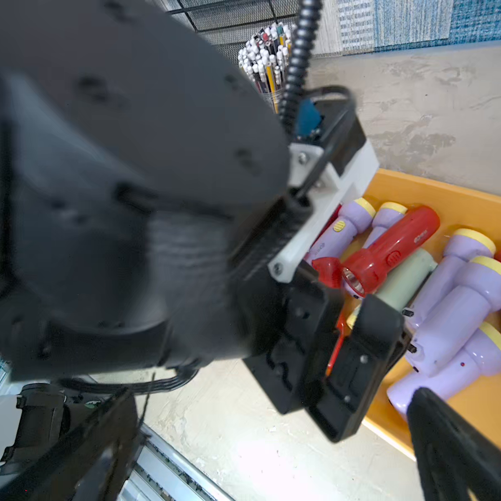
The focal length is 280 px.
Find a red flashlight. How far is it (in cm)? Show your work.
Position in the image: (368, 265)
Opposite edges: (350, 285), (429, 207)
Size in the image = √((429 - 350)² + (285 - 207)²) = 111 px
Actual size ≈ 12.5 cm
Distance from the camera = focal length · actual size / size in the image = 280 · 12.5 / 111 = 31.5 cm
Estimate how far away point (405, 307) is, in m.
0.327
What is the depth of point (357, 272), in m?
0.311
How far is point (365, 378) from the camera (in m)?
0.135
